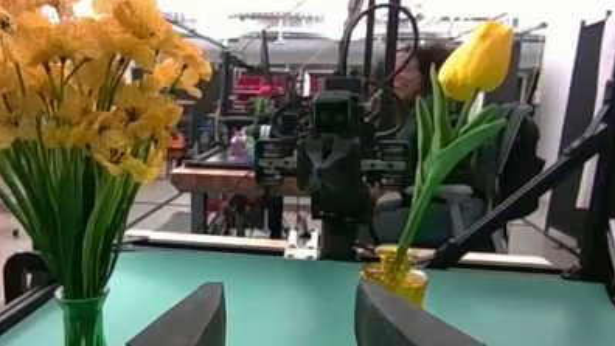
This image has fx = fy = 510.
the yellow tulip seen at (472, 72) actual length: 71 millimeters
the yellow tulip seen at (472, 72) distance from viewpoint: 422 millimeters
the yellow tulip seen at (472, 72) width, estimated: 46 millimeters
